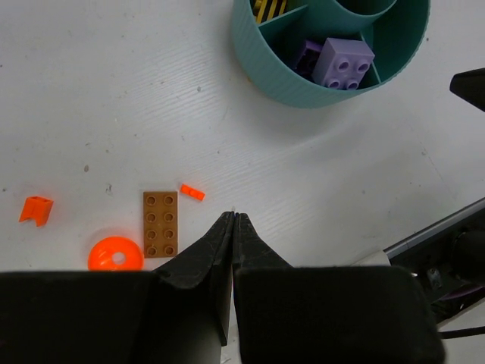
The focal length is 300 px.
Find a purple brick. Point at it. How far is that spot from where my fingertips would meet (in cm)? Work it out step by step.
Where the fingertips would meet: pixel (233, 218), depth ≈ 14.9 cm
Purple brick: pixel (345, 60), depth ≈ 20.2 cm
Ahead = object depth - fingertip depth = 20.2 - 14.9 = 5.3 cm
Right of the fingertips ≈ 7.5 cm
Down from the fingertips ≈ -10.2 cm
Straight-line distance = √(ahead² + right² + down²) = √(5.3² + 7.5² + (-10.2)²) = 13.7 cm
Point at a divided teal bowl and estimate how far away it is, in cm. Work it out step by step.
Pixel: (391, 26)
Edges: (236, 54), (414, 54)
Size in the image = 414 - 236 = 178 px
True size ≈ 14.4 cm
Distance from the camera = focal length × true size / size in the image = 300 × 14.4 / 178 = 24.3 cm
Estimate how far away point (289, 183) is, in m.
0.314
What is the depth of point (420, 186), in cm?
34.8
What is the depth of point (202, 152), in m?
0.294
